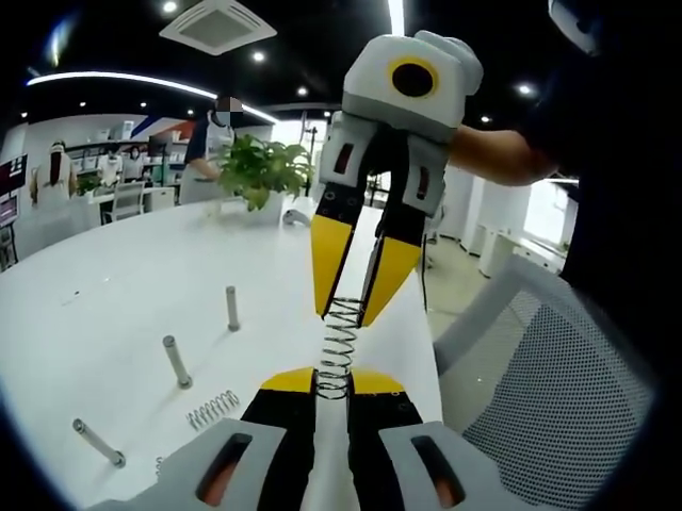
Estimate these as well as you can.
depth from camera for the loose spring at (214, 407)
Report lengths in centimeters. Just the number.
14.7

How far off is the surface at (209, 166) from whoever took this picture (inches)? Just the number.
44.7

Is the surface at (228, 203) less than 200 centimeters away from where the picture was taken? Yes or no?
Yes

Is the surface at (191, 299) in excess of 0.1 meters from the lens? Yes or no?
Yes

